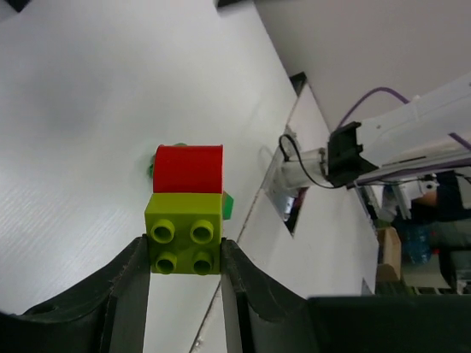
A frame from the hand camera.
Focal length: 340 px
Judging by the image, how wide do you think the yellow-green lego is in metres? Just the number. 0.031
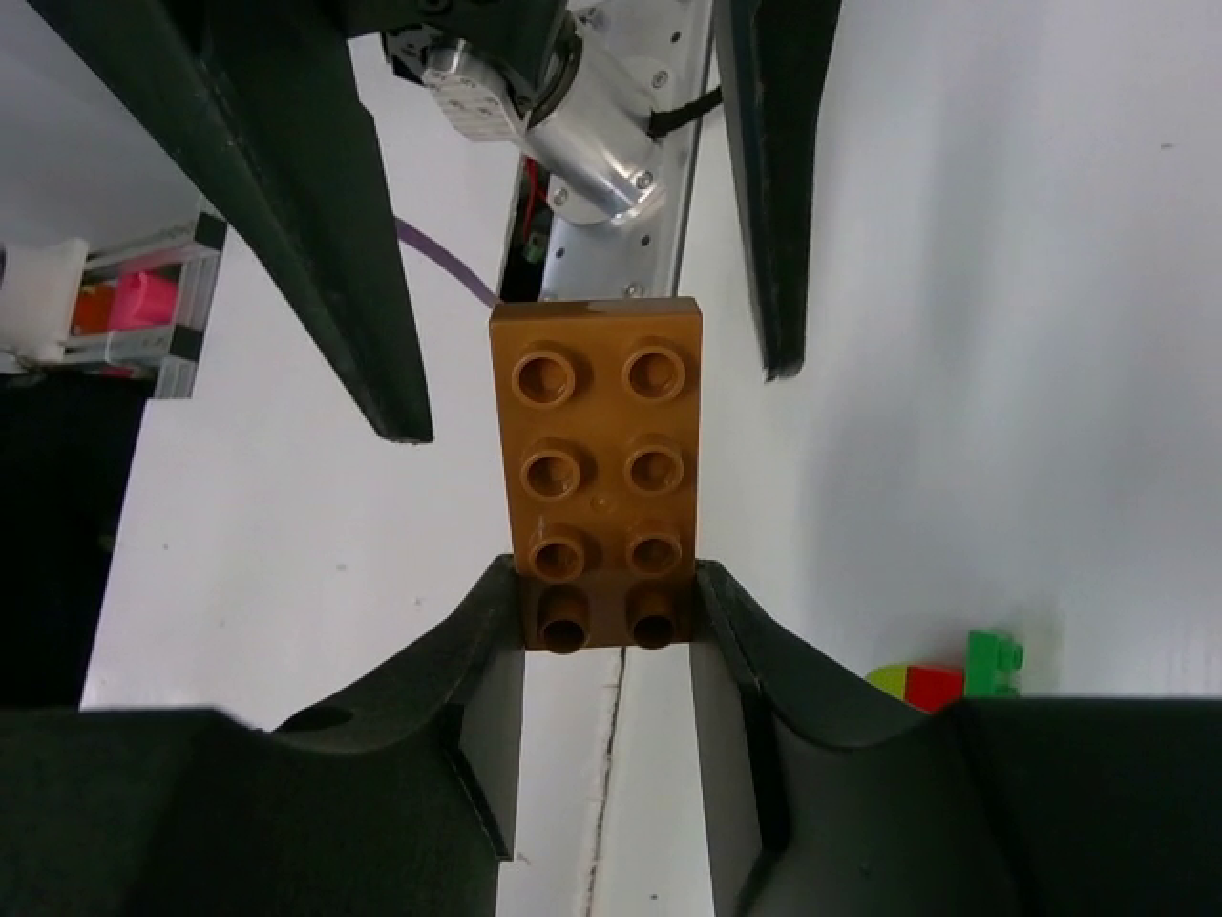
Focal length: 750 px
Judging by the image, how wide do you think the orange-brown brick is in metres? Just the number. 0.031
